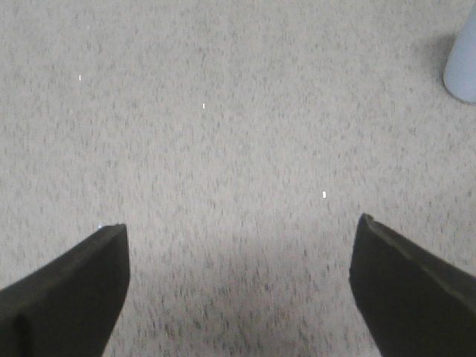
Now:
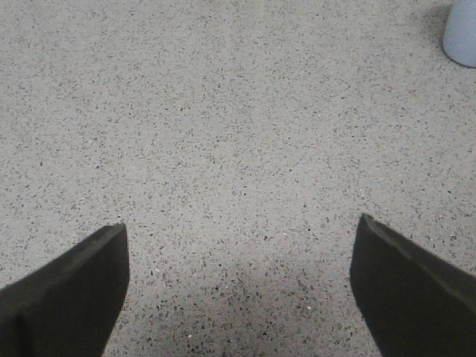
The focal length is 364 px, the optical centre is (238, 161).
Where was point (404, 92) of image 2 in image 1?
[404, 131]
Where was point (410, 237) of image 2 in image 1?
hidden
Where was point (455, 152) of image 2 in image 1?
[455, 197]
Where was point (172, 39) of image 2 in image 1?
[171, 74]
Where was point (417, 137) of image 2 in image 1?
[417, 180]
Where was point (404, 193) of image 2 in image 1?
hidden
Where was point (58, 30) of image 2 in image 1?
[54, 65]
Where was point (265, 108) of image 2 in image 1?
[265, 149]
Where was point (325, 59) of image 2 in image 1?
[324, 95]
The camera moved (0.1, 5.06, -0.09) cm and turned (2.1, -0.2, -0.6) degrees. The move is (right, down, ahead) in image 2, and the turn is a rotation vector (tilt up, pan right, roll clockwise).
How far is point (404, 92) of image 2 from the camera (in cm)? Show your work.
Match in image 1: (404, 131)
Lens distortion: small
Without the rotation = (404, 131) rotated by (-2.1, 0.2, 0.6) degrees = (405, 146)
Parallax in y = 146 - 92 = 54 px
Pixels from centre = 146 - 161 = -15 px
Depth = (focal length * move down - pixels from centre * move ahead) / parallax = (364 * 5.06 - (-15) * (-0.09)) / 54 = (1841.84 - 1.35) / 54 = 1840.49 / 54 = 34.1 cm
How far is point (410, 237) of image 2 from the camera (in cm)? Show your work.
Match in image 1: hidden, so can't triangulate
Estimated depth: about 27.2 cm
